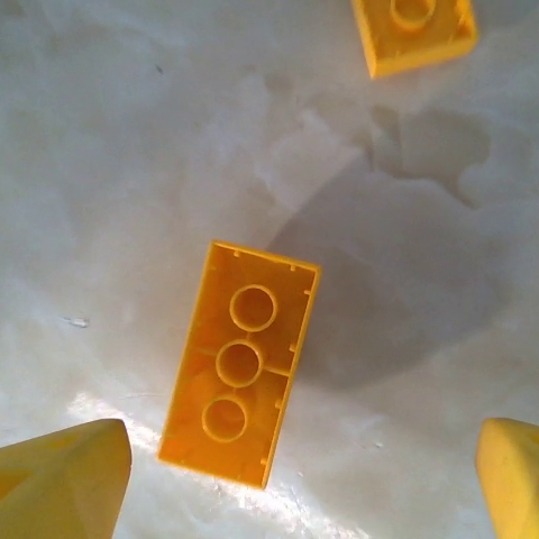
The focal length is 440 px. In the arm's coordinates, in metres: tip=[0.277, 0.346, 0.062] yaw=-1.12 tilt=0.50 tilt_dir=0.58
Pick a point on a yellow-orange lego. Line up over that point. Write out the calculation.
Yellow-orange lego: pixel (254, 302)
Spot straight below the gripper: (314, 389)
Offset right in the image ≈ -0.016 m
Offset up in the image ≈ 0.029 m
Image right, in the arm's axes = (cos(yaw), sin(yaw)) = (cos(-1.12), sin(-1.12)) = (0.436, -0.900)
Image up, in the arm's axes = (-sin(yaw), cos(yaw)) = (0.900, 0.436)
Move = offset right * image right + offset up * image up = -0.016 * (0.436, -0.900) + 0.029 * (0.900, 0.436) = (0.019, 0.027) m
Goal = tip + move = (0.277, 0.346) + (0.019, 0.027) = (0.296, 0.373) m
Length of the move = sqrt(0.019^2 + 0.027^2) = 0.033 m
Lined up before the move (within 0.02 m)? 0.033 >= 0.02, so no
